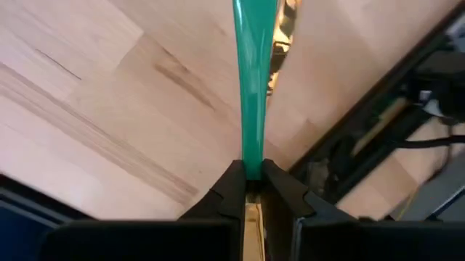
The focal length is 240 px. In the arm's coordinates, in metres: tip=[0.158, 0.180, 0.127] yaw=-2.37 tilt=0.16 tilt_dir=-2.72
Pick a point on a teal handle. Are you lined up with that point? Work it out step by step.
Teal handle: pixel (251, 163)
Where the gripper would land: (221, 93)
Offset right in the image ~ -0.004 m
Offset up in the image ~ 0.011 m, ignoring height (the point only appears below the landing spot because of the viewpoint)
Image right, in the arm's axes = (cos(yaw), sin(yaw)) = (cos(-2.37), sin(-2.37)) = (-0.717, -0.697)
Image up, in the arm's axes = (-sin(yaw), cos(yaw)) = (0.697, -0.717)
Move = offset right * image right + offset up * image up = -0.004 * (-0.717, -0.697) + 0.011 * (0.697, -0.717) = (0.011, -0.005) m
Goal = tip + move = (0.158, 0.180) + (0.011, -0.005) = (0.169, 0.175) m
Distance to move = sqrt(0.011**2 + (-0.005)**2) = 0.012 m
Lined up (within 0.02 m)? 0.012 < 0.02, so yes
